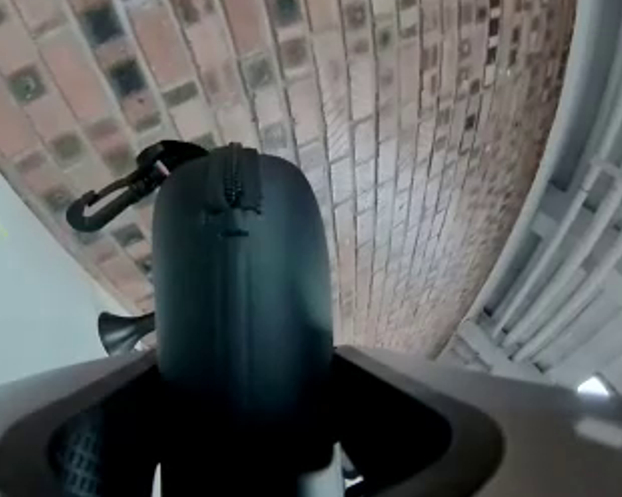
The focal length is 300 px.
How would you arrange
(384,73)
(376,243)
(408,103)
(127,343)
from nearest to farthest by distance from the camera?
(127,343)
(384,73)
(408,103)
(376,243)

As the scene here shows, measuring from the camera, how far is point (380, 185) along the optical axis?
2.340 feet

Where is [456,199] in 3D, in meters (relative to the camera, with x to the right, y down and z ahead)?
(0.480, -0.149, 0.974)

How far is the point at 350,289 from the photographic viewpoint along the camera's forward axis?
0.980 meters

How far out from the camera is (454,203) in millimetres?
987

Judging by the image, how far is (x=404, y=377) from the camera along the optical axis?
0.305 ft

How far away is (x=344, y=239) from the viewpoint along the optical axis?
0.778 metres

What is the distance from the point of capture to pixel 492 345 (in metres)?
2.336

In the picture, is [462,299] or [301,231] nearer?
[301,231]

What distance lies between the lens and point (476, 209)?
44.03 inches

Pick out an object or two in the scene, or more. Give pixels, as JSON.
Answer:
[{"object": "glasses case", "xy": [239, 319]}]

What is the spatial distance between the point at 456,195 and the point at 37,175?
1.077 metres

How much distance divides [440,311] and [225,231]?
6.284ft

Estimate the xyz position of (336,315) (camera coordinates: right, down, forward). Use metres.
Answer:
(0.088, 0.230, 1.063)

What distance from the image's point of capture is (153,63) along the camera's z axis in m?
0.304

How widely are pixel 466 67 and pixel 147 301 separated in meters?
0.888

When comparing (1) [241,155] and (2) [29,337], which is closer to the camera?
(1) [241,155]

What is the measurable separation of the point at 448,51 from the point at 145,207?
679 mm
